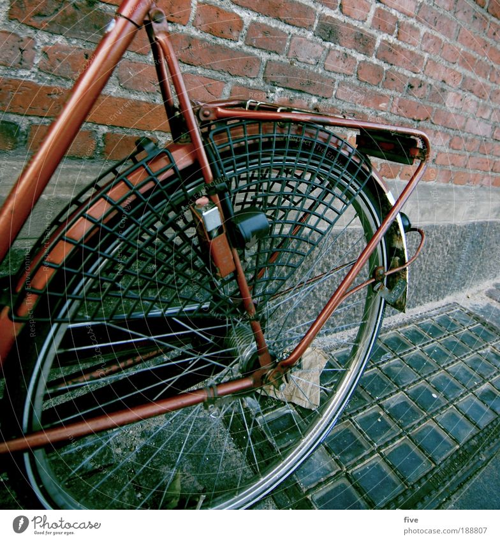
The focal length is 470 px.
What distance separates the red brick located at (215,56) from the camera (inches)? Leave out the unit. 41.4
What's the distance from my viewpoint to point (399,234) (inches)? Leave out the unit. 42.1
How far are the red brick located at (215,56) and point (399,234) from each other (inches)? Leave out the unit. 22.5
